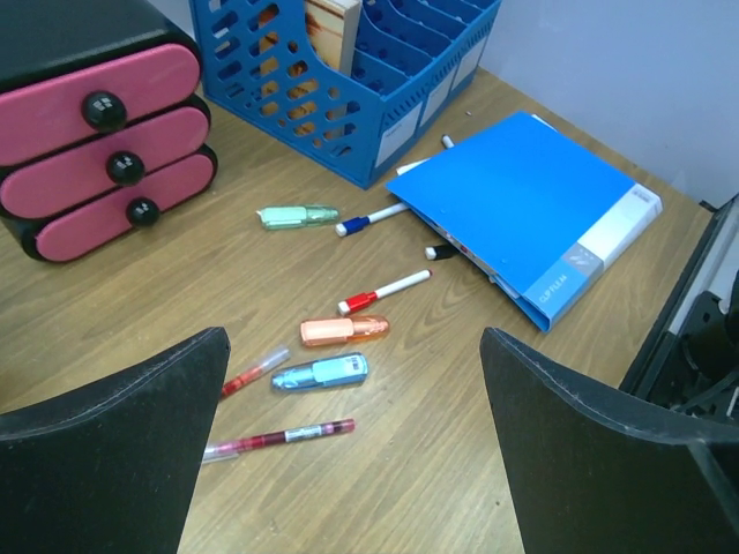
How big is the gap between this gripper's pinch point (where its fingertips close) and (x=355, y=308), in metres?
0.301

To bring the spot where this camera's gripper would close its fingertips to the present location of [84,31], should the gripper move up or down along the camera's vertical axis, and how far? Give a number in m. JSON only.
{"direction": "up", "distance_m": 0.206}

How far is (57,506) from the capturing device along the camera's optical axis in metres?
0.070

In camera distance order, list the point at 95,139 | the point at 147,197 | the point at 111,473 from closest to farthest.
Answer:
the point at 111,473
the point at 95,139
the point at 147,197

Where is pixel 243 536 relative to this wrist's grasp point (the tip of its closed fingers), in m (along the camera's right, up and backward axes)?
(-0.091, -0.172, -0.188)

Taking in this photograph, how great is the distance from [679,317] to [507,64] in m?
0.485

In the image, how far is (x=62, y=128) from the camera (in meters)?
0.335

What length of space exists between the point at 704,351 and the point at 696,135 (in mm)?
363

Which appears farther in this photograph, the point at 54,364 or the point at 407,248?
the point at 407,248

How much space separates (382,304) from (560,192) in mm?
285

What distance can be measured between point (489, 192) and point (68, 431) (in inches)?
20.60

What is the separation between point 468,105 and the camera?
682mm

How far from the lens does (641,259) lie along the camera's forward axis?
567 millimetres

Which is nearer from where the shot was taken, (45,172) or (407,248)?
(45,172)

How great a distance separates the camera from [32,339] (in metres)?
0.388

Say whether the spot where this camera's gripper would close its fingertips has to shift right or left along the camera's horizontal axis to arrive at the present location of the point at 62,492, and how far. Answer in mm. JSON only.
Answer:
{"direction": "left", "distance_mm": 43}

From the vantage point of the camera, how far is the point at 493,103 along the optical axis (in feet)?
2.287

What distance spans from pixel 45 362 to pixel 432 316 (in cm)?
35.3

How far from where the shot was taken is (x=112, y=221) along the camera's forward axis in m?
0.428

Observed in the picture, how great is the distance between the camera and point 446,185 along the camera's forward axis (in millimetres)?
534

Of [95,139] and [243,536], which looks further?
[95,139]

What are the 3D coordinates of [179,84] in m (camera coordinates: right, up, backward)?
(-0.165, 0.169, -0.383)

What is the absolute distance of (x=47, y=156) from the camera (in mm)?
344

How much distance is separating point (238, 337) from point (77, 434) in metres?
0.355

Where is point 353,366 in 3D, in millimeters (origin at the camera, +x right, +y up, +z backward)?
(-17, -76, -410)

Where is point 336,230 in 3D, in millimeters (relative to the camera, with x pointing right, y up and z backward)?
(-40, 58, -502)

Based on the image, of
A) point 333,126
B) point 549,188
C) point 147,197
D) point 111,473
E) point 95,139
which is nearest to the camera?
point 111,473
